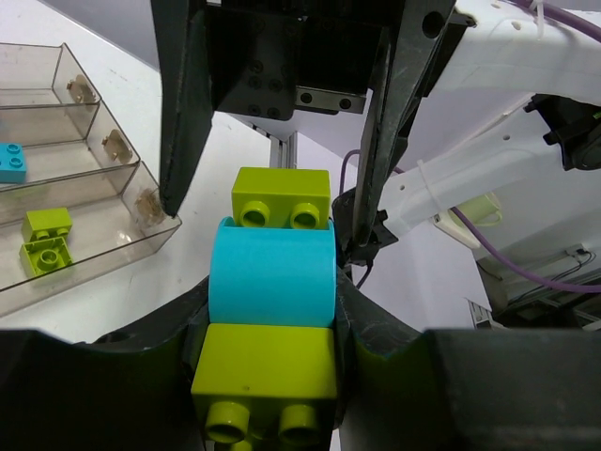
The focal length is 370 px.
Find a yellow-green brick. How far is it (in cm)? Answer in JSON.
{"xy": [42, 225], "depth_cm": 31.8}
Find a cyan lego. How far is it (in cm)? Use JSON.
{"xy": [272, 274], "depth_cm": 9.3}
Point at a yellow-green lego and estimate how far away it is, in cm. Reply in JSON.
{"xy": [272, 197], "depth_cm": 11.6}
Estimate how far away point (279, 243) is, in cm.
9.7
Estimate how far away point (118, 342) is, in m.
0.07
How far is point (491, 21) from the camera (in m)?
0.25
